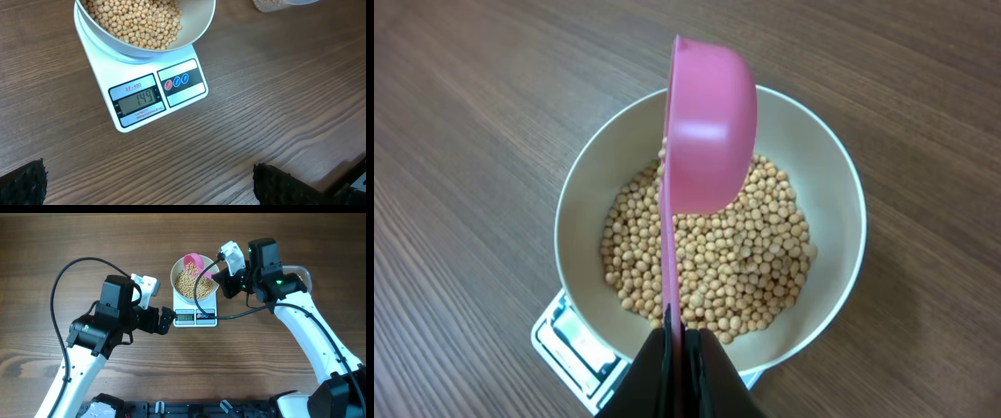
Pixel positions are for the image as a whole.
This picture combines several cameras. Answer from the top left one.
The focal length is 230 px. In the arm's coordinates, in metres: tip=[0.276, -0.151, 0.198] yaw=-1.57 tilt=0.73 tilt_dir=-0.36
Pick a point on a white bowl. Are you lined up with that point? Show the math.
White bowl: pixel (199, 18)
Going straight down, the gripper lands at: (105, 153)
Error right in the image: about 0.097 m
Error up in the image: about 0.165 m
Image right, in the arm's axes = (cos(yaw), sin(yaw)) = (cos(-1.57), sin(-1.57)) = (0.001, -1.000)
Image up, in the arm's axes = (-sin(yaw), cos(yaw)) = (1.000, 0.001)
Move = error right * image right + error up * image up = 0.097 * (0.001, -1.000) + 0.165 * (1.000, 0.001) = (0.165, -0.097) m
Goal = tip + move = (0.276, -0.151) + (0.165, -0.097) = (0.441, -0.248) m
Length of the move = sqrt(0.165^2 + (-0.097)^2) = 0.191 m
Lined up (within 0.02 m)? 0.191 >= 0.02, so no
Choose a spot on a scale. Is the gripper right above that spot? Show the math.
Scale: pixel (173, 98)
Going straight down, the gripper lands at: (105, 153)
Error right in the image: about 0.090 m
Error up in the image: about 0.077 m
Image right, in the arm's axes = (cos(yaw), sin(yaw)) = (cos(-1.57), sin(-1.57)) = (0.001, -1.000)
Image up, in the arm's axes = (-sin(yaw), cos(yaw)) = (1.000, 0.001)
Move = error right * image right + error up * image up = 0.090 * (0.001, -1.000) + 0.077 * (1.000, 0.001) = (0.077, -0.090) m
Goal = tip + move = (0.276, -0.151) + (0.077, -0.090) = (0.353, -0.241) m
Length of the move = sqrt(0.077^2 + (-0.090)^2) = 0.118 m
Lined up (within 0.02 m)? 0.118 >= 0.02, so no
